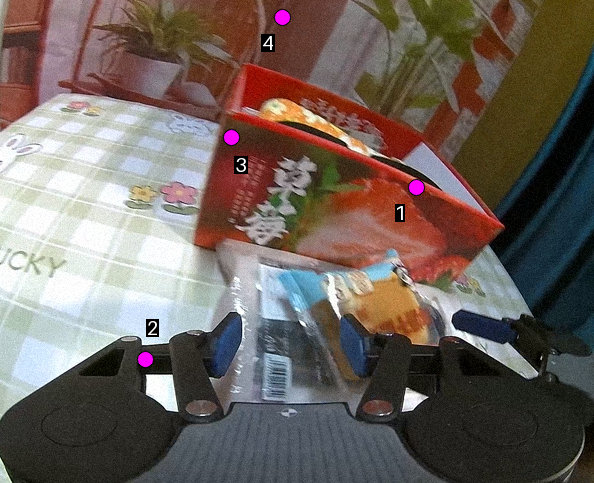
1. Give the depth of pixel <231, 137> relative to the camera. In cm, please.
19.3
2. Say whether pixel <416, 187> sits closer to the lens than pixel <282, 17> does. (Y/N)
Y
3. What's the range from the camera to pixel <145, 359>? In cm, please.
8.1
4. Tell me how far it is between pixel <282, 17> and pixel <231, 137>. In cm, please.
44.7
